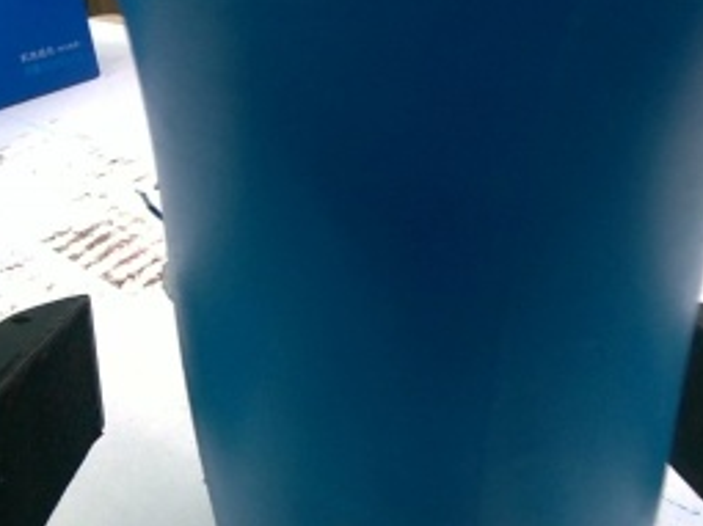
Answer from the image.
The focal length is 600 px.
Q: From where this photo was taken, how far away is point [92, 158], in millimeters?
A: 333 mm from the camera.
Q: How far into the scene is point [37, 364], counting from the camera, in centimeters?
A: I'd say 7.2 cm.
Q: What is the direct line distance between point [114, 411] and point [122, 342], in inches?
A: Best guess: 1.3 in.
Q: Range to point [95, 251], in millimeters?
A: Close to 250 mm.
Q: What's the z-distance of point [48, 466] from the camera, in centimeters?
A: Around 7.4 cm.
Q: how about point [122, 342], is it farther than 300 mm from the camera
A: No
